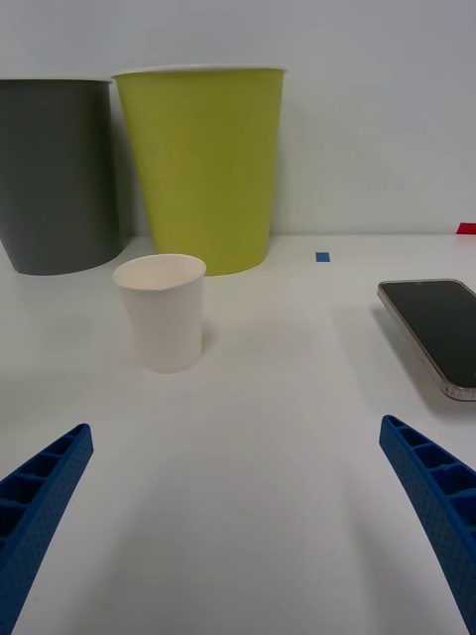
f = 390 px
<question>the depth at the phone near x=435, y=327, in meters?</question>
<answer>0.301m</answer>
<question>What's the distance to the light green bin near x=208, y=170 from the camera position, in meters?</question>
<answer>0.434m</answer>
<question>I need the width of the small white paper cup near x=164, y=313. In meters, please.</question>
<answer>0.059m</answer>
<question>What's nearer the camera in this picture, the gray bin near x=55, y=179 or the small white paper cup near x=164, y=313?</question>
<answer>the small white paper cup</answer>
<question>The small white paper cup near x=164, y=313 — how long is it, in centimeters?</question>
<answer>10.0cm</answer>
